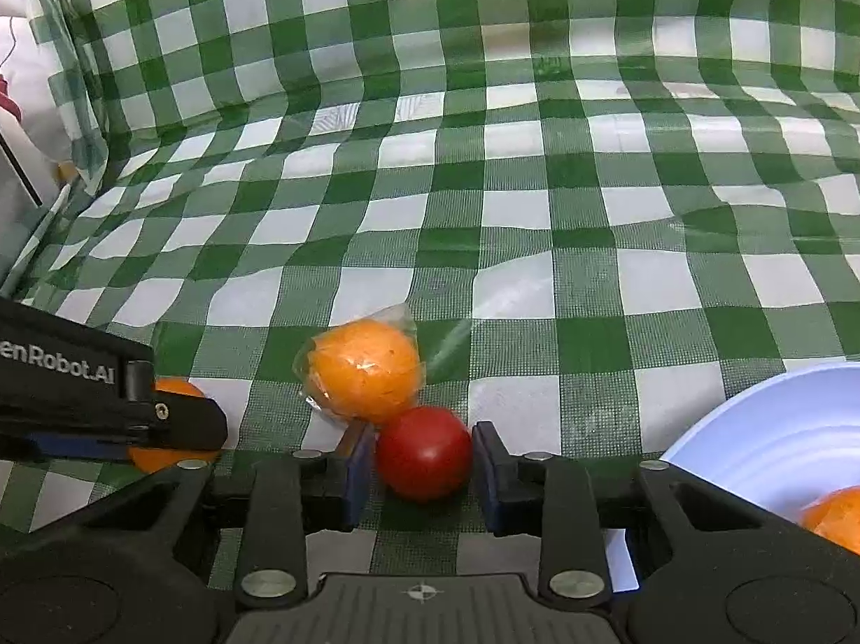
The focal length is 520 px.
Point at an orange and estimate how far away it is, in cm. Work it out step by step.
Pixel: (364, 366)
Endpoints: (313, 349), (415, 392)
Size in the image = sqrt((415 - 313)**2 + (392 - 349)**2) = 111 px
Real size ~ 3.8 cm
Depth = focal length * real size / size in the image = 520 * 3.8 / 111 = 17.8 cm
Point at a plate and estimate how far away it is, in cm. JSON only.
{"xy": [811, 432], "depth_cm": 13.5}
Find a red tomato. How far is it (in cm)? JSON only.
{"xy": [422, 454], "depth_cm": 13.6}
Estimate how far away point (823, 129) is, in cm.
24.1
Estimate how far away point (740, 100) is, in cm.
27.8
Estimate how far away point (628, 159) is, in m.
0.260
